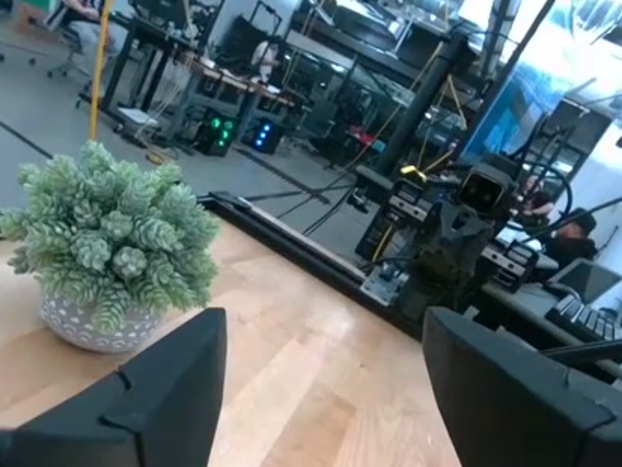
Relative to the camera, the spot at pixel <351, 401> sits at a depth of 0.482 m.
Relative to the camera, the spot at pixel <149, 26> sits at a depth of 3.786 m.
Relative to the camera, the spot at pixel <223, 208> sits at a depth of 0.820 m.
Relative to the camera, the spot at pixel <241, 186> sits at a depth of 3.910 m.
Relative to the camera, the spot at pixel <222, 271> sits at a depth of 0.612 m.
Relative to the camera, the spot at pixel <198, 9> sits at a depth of 3.980 m.
